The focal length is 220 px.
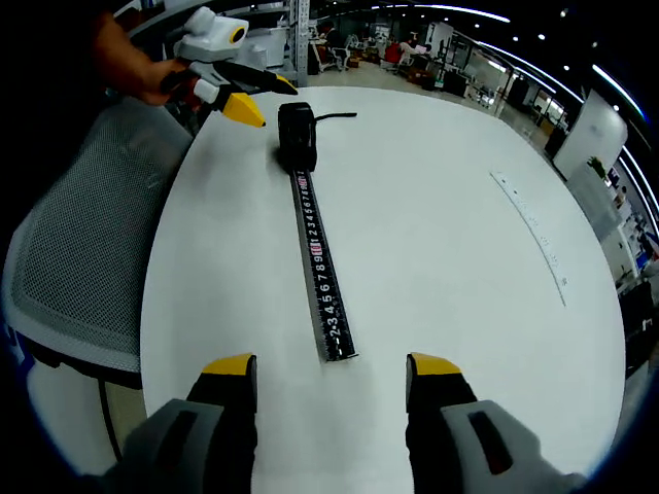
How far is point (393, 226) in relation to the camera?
9.33 inches

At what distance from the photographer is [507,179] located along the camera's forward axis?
1.087 ft

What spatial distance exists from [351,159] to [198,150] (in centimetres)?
27.7

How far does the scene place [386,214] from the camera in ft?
0.81

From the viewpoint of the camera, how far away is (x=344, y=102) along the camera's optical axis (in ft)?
1.42

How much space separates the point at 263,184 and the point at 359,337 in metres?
0.21

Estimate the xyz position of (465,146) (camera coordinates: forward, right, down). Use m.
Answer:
(0.375, 0.299, -0.239)

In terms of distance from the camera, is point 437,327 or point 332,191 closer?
point 437,327

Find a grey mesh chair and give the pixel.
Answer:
(77, 258)

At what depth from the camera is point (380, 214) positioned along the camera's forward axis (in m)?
0.24

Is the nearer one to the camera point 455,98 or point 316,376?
point 316,376

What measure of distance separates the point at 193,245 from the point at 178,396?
0.16m

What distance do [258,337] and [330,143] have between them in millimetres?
297

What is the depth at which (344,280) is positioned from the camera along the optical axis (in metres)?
0.20

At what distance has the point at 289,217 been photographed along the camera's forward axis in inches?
9.29

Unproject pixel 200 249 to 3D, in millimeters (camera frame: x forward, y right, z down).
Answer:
(209, -144, -5)

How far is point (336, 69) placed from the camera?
300.2 cm

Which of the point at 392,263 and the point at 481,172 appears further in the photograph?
the point at 481,172
